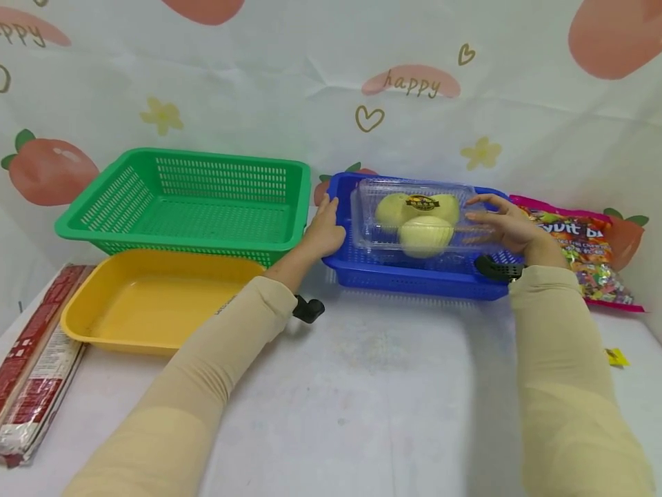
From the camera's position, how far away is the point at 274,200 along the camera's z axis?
687 millimetres

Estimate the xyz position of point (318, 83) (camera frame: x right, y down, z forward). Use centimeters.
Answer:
(-2.0, -29.0, 51.0)

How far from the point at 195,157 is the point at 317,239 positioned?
0.35 metres

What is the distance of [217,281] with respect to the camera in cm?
53.2

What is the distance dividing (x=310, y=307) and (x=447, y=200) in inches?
12.18

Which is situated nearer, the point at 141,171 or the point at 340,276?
the point at 340,276

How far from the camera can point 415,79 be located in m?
0.51

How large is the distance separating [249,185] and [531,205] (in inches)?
23.66

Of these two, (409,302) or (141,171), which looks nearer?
(409,302)

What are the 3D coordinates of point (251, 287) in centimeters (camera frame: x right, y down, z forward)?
(-9.2, 5.0, 37.6)

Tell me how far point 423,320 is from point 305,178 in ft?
1.13

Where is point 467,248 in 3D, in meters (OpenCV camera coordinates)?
(0.219, 0.000, 0.512)

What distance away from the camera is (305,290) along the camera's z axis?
1.783ft

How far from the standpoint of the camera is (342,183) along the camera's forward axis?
1.946 ft

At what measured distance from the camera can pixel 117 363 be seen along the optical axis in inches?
16.90

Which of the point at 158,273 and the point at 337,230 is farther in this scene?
the point at 158,273

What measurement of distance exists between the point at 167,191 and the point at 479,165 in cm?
63.0

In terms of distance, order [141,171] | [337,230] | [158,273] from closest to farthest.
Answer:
[337,230] → [158,273] → [141,171]

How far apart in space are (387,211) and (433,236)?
8.7 cm

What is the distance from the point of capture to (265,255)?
0.51m

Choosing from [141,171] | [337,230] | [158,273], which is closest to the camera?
[337,230]

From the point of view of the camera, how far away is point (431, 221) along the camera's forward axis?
0.52 meters

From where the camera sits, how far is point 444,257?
54.1cm
